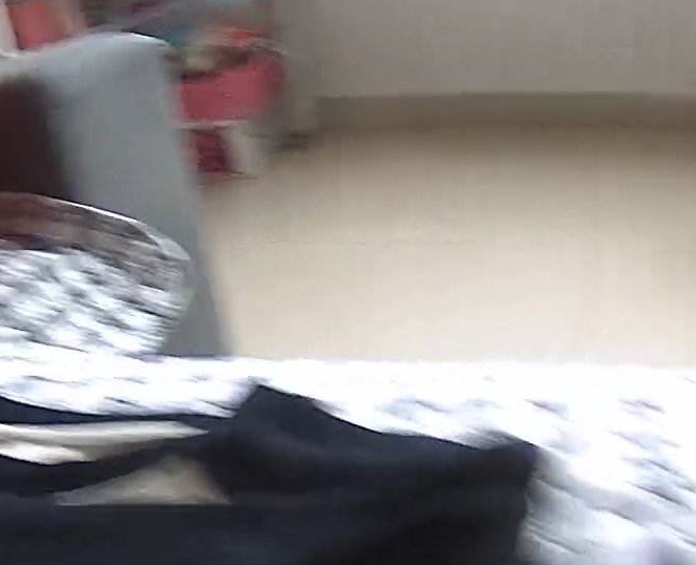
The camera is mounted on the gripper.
Q: Say the depth of the point at column 412, row 182. (Unit: meters)
A: 1.7 meters
Q: Say the depth of the point at column 44, row 125. (Unit: meters)
A: 0.6 meters
Q: Say the depth of the point at column 152, row 16. (Unit: meters)
A: 1.8 meters
Q: Say the depth of the point at column 268, row 47. (Unit: meters)
A: 1.9 meters
Q: Say the depth of the point at column 555, row 82. (Unit: meters)
A: 1.9 meters
Q: Say the depth of the point at column 159, row 124. (Unit: meters)
A: 0.7 meters
Q: how far away is the point at column 552, row 416 from the point at column 412, row 182
(Unit: meters)
A: 1.5 meters
